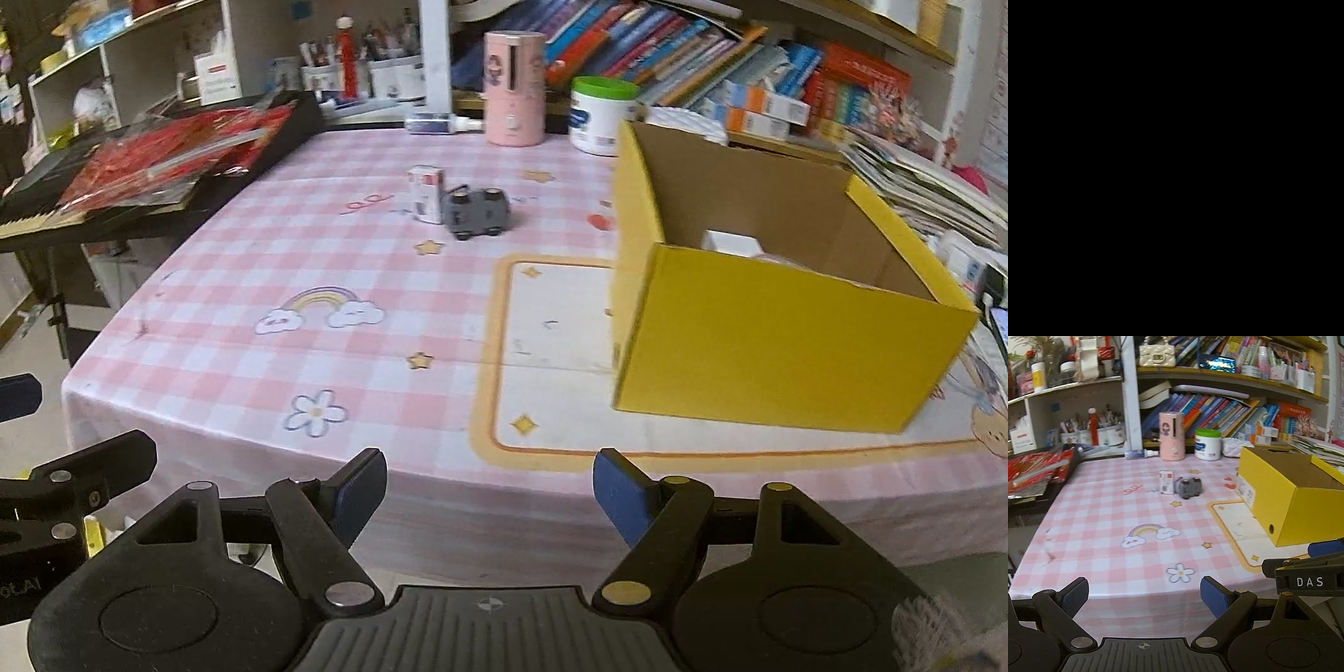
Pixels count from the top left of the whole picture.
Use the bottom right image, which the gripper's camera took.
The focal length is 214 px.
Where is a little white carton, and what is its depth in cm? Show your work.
Position in the image: (1166, 482)
Endpoints: (1167, 470), (1167, 494)
Apparent size = 494 − 470 = 24 px
True size ≈ 5.8 cm
Depth = focal length × true size ÷ apparent size = 214 × 5.8 ÷ 24 = 51.7 cm
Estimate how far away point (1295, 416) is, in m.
0.749
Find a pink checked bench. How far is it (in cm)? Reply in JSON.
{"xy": [1098, 531], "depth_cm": 39.9}
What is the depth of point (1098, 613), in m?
0.293
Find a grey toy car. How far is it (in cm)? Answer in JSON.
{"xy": [1189, 487], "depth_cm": 46.7}
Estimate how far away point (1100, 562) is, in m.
0.332
